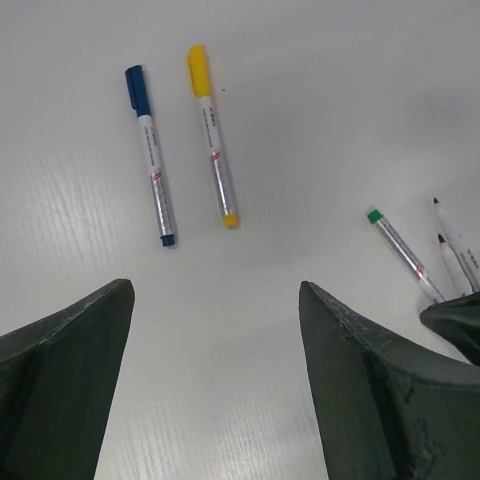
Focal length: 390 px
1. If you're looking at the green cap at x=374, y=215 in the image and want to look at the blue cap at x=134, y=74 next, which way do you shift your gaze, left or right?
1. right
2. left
2.
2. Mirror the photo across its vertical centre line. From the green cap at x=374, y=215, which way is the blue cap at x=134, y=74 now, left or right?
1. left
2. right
2.
